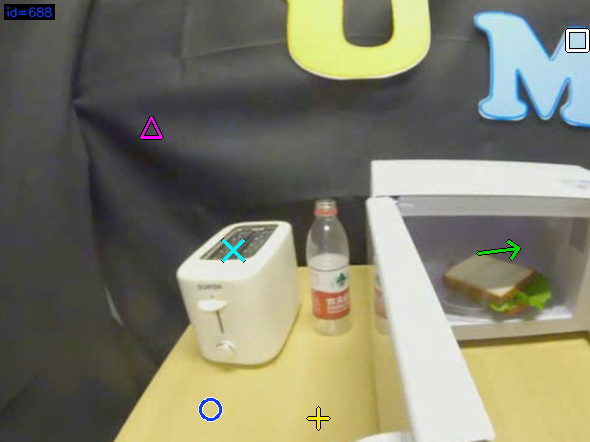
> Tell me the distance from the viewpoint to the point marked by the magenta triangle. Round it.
0.83 m.
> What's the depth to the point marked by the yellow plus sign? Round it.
0.43 m.
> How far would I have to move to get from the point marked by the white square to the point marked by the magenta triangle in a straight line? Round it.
1.04 m.
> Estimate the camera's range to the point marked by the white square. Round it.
0.66 m.
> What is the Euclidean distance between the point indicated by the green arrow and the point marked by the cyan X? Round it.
0.52 m.
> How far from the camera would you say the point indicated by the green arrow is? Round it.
0.63 m.
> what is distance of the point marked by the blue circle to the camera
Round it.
0.46 m.
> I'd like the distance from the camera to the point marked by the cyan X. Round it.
0.58 m.
